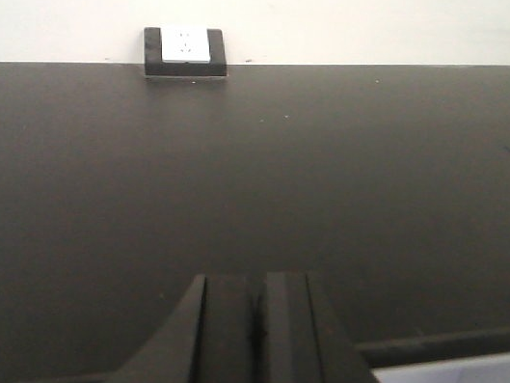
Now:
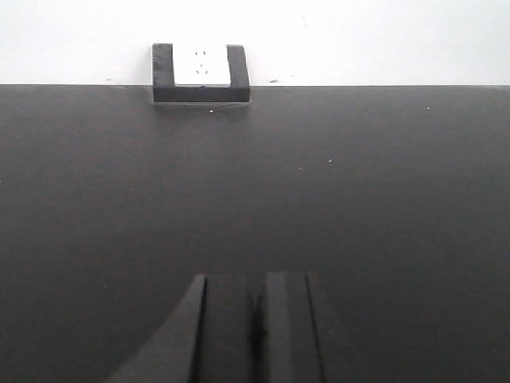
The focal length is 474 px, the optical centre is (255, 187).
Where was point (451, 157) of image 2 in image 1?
[387, 115]
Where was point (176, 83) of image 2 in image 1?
[164, 59]
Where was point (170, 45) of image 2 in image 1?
[158, 29]
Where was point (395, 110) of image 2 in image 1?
[350, 83]
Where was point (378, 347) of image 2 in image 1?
[300, 220]
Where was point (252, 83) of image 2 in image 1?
[229, 62]
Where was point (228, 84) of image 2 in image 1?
[207, 60]
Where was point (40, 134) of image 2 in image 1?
[51, 97]
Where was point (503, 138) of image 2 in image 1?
[435, 103]
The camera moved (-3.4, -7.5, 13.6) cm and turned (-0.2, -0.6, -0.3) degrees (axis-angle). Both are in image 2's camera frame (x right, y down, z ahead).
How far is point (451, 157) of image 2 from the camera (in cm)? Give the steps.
In image 1: (387, 115)
Lens distortion: small
Without the rotation = (387, 115) rotated by (0.2, 0.6, 0.3) degrees = (393, 114)
Parallax in x = 393 - 451 = -58 px
Pixels from centre = 393 - 255 = 138 px
Depth = (focal length · move right - pixels from centre · move ahead) / parallax = (474 · (-3.4) - 138 · 13.6) / (-58) = (-1611.6 - 1876.8) / (-58) = -3488.4 / (-58) = 60.1 cm
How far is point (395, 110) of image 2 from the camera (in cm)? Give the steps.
In image 1: (350, 83)
Lens distortion: small
Without the rotation = (350, 83) rotated by (0.2, 0.6, 0.3) degrees = (356, 82)
Parallax in x = 356 - 395 = -39 px
Pixels from centre = 356 - 255 = 101 px
Depth = (focal length · move right - pixels from centre · move ahead) / parallax = (474 · (-3.4) - 101 · 13.6) / (-39) = (-1611.6 - 1373.6) / (-39) = -2985.2 / (-39) = 76.5 cm
